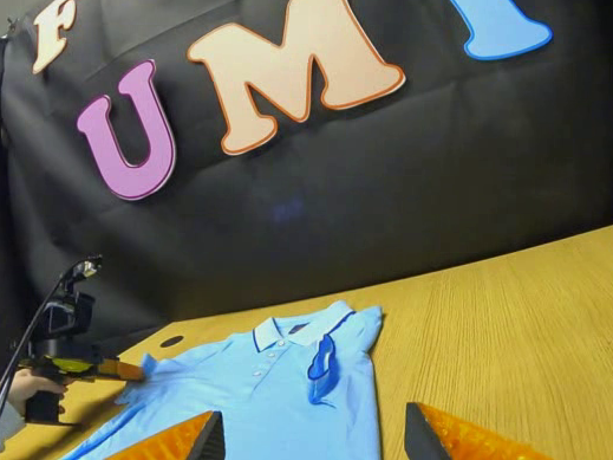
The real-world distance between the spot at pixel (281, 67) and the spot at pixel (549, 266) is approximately 0.57 m.
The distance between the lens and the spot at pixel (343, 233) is 0.67 m.
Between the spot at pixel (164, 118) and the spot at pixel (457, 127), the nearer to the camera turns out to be the spot at pixel (457, 127).
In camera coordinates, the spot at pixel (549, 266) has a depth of 0.45 m.
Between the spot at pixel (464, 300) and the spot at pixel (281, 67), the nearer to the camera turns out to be the spot at pixel (464, 300).
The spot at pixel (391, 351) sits 0.40 m from the camera.
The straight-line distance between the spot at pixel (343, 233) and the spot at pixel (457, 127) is 0.29 m.
